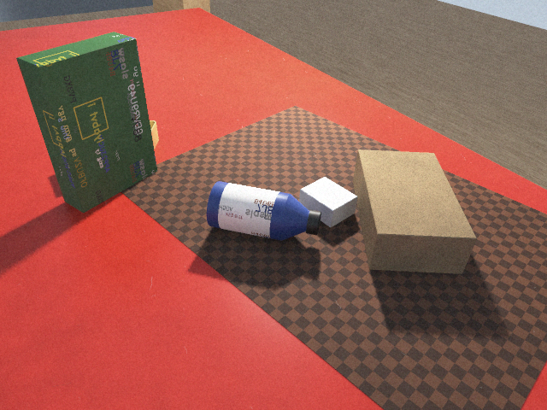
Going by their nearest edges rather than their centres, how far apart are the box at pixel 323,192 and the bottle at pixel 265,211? Roughly 2.0 centimeters.
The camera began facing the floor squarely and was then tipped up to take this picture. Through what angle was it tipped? Roughly 52 deg.
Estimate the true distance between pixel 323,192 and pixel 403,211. Roughly 11.6 centimeters.
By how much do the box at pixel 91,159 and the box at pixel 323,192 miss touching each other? Roughly 22.9 centimeters.
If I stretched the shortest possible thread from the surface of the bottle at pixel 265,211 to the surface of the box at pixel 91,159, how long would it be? Roughly 14.2 centimeters.
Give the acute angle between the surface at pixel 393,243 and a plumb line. Roughly 0 deg.
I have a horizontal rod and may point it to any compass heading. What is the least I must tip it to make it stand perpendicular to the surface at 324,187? Roughly 90 deg.
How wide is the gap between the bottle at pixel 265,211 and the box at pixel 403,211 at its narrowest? Roughly 5.7 centimeters.
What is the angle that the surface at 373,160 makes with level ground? Roughly 0 deg.
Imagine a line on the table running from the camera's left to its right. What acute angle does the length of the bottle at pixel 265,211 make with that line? Roughly 15 deg.
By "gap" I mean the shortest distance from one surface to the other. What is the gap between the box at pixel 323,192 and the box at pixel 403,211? Roughly 0.5 centimeters.
